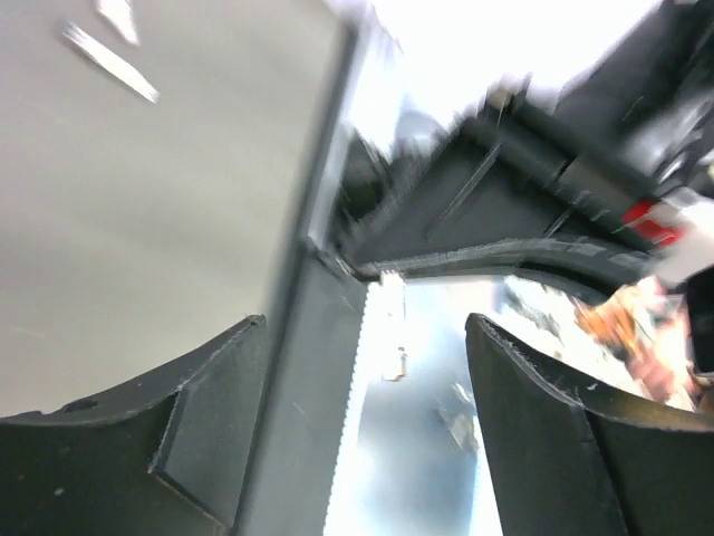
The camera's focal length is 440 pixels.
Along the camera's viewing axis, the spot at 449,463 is 69 cm out.
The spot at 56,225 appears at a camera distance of 34 cm.
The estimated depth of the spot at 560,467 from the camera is 8 cm.
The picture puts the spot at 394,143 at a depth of 68 cm.
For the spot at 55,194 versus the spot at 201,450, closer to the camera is the spot at 201,450.
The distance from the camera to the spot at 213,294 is 43 cm.
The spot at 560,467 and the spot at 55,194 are 40 cm apart.
